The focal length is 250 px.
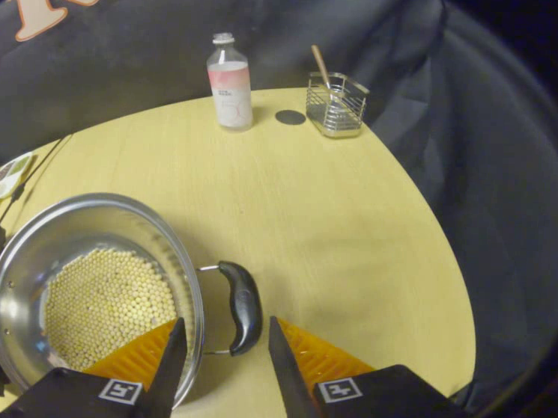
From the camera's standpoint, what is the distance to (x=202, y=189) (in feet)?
1.00

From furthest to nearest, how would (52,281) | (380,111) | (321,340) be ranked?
(380,111) → (52,281) → (321,340)

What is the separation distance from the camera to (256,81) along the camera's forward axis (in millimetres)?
475

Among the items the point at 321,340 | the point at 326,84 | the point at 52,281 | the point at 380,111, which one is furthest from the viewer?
the point at 380,111

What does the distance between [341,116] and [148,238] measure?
0.34 m

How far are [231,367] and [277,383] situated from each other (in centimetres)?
4.9

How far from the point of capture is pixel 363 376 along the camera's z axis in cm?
6.8

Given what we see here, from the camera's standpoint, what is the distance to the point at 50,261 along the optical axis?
0.618 ft

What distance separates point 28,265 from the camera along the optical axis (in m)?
0.16

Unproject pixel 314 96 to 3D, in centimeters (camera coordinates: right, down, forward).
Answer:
(7.3, -22.8, 39.0)

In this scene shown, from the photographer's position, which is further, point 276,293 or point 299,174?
point 299,174

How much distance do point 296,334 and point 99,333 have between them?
219 millimetres

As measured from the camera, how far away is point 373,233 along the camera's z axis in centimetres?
28.0

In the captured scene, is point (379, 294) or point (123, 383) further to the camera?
point (379, 294)

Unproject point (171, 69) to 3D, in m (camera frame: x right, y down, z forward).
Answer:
(-0.199, -0.339, 0.387)

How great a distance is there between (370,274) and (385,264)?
0.03 meters

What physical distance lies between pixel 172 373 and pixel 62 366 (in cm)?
22.0

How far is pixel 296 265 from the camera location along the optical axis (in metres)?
0.25

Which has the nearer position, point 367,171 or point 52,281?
point 52,281

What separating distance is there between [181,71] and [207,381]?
584 millimetres

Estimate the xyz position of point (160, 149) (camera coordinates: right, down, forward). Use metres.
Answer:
(-0.192, -0.119, 0.357)

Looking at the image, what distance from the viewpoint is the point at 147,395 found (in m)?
0.05

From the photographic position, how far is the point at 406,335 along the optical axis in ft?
0.67
